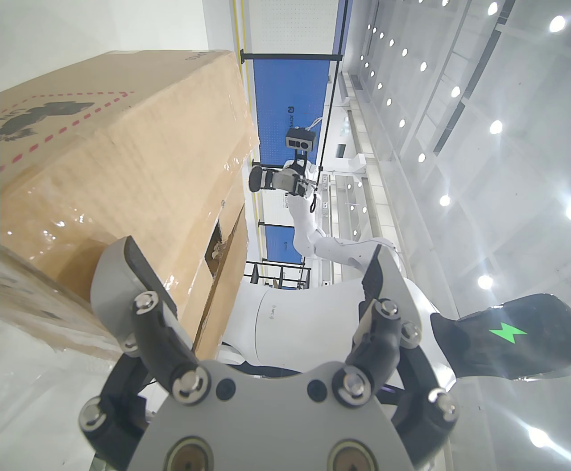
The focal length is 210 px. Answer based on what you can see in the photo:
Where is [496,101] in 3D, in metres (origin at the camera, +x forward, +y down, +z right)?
(3.154, -2.284, 3.690)

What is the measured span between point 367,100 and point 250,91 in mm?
5238

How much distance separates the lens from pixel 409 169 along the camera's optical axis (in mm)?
5085

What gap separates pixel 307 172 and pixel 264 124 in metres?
2.839

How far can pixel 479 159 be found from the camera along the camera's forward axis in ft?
11.424

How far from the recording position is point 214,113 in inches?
8.29

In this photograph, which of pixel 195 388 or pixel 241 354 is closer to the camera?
pixel 195 388

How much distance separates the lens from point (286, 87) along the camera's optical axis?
257.5 centimetres

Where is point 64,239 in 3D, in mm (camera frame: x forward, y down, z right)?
(78, 0, -81)

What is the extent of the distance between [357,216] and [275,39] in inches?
184.98

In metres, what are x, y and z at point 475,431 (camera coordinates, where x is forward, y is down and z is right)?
(2.951, 3.058, 3.226)

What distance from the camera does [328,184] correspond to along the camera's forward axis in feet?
20.390

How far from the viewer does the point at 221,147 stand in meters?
0.224

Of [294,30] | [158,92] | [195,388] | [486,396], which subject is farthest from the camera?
[486,396]

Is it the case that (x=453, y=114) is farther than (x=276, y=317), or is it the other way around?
(x=453, y=114)

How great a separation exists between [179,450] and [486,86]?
219.74 inches

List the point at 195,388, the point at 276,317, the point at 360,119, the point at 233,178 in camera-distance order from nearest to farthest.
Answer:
the point at 195,388 < the point at 233,178 < the point at 276,317 < the point at 360,119

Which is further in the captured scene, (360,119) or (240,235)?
(360,119)

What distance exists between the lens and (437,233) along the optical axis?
429.8cm

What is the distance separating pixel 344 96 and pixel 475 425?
307.76 inches

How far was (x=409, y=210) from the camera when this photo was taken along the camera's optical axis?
4899 millimetres

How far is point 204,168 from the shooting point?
19.1 cm

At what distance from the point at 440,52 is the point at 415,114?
123.7cm
